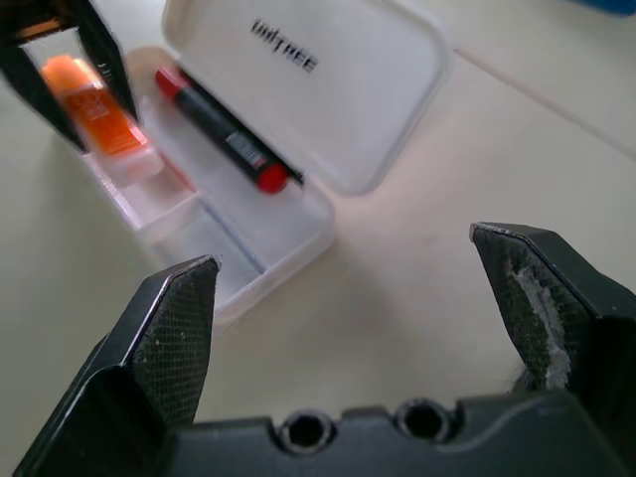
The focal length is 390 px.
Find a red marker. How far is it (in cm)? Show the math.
Pixel: (263, 171)
Opposite edges: (210, 139), (231, 119)
Size in the image = sqrt((231 - 210)^2 + (139 - 119)^2) = 29 px
Physical size: about 1.7 cm
Depth = focal length * physical size / size in the image = 390 * 1.7 / 29 = 22.9 cm
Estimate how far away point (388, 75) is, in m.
0.182
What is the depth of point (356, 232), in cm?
21.1
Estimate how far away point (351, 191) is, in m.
0.195
